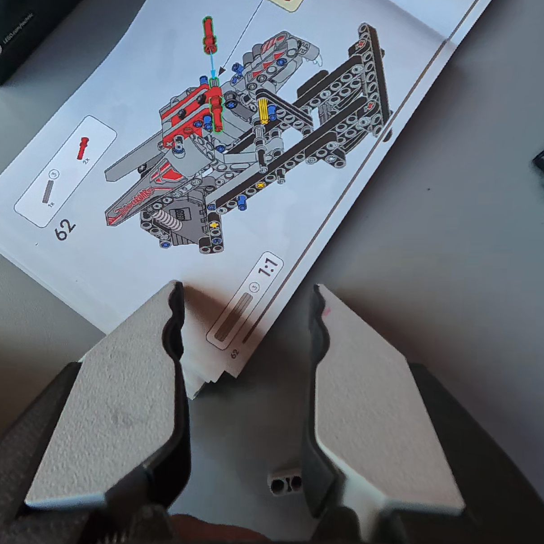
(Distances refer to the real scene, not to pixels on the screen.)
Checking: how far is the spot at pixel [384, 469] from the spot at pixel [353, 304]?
approximately 0.102 m

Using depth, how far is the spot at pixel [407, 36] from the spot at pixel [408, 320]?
approximately 0.120 m

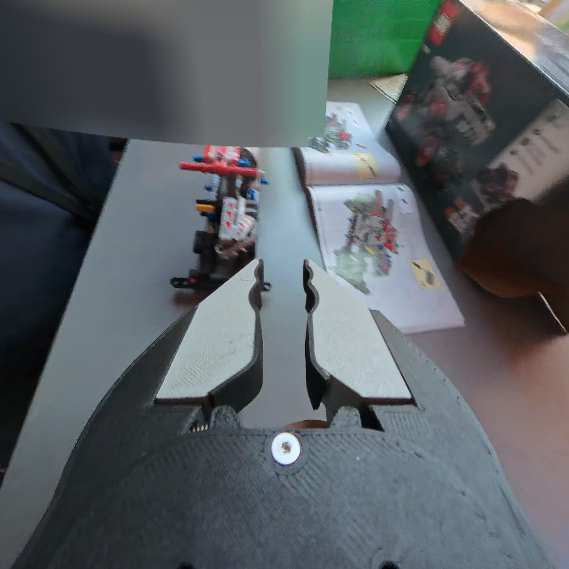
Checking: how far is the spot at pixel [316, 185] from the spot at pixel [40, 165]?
approximately 0.283 m

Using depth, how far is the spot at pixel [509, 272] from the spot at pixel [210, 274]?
approximately 0.319 m

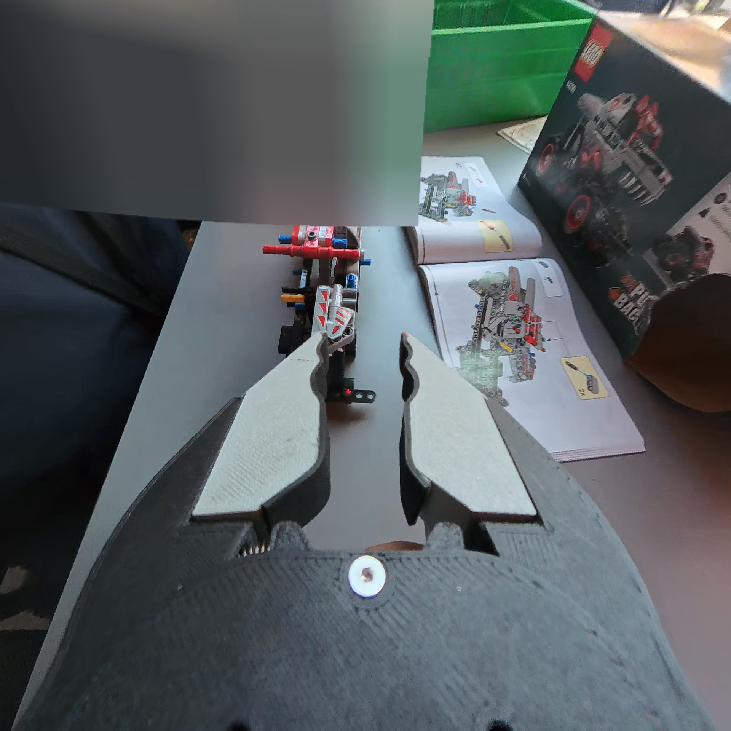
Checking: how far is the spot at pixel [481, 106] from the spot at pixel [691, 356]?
approximately 0.407 m

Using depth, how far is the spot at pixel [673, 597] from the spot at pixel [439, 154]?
approximately 0.478 m

